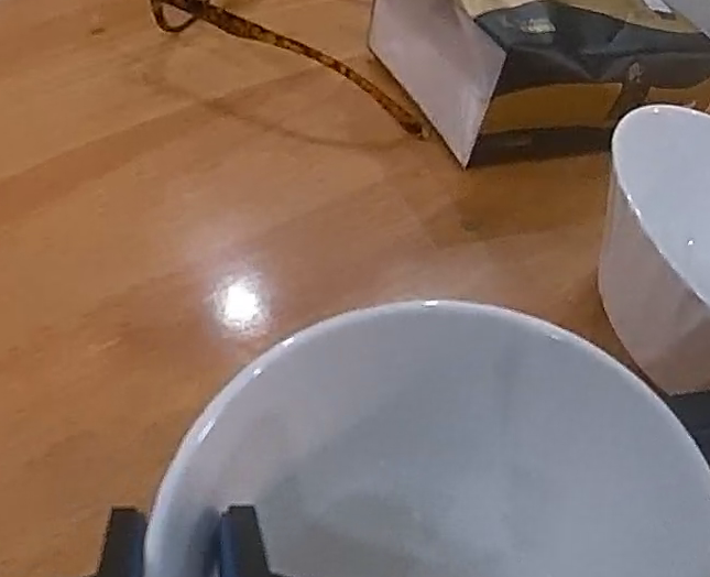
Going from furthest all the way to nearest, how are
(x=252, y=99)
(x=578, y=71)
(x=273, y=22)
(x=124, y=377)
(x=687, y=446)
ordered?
(x=273, y=22) → (x=252, y=99) → (x=578, y=71) → (x=124, y=377) → (x=687, y=446)

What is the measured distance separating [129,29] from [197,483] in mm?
281

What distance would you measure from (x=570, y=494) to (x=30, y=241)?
189 millimetres

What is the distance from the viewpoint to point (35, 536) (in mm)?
151

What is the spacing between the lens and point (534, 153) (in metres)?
0.285

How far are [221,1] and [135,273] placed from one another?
0.685ft

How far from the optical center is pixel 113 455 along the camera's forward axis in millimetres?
171

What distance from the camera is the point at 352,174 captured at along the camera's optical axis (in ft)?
0.869

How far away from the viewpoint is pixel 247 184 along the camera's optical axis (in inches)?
9.88

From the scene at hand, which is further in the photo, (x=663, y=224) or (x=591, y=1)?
(x=591, y=1)

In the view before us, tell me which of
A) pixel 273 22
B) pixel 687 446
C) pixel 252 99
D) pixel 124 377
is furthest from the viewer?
pixel 273 22

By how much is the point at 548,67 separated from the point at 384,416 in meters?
0.163

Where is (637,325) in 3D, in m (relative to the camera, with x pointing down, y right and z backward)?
(0.009, 0.091, -0.201)

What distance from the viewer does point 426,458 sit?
15.8 centimetres

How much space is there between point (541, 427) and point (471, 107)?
0.149 meters

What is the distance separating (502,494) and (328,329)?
0.208 ft

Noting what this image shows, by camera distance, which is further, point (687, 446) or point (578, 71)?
point (578, 71)

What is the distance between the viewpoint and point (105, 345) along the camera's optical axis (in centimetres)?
19.4

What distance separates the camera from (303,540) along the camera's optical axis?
0.485 ft

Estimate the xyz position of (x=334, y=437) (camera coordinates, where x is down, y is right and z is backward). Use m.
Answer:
(0.033, -0.004, -0.148)

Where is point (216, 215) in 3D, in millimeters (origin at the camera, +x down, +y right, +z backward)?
(-27, -49, -238)

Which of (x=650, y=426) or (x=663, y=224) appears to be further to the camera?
(x=663, y=224)

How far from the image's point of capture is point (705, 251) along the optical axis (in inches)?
9.74
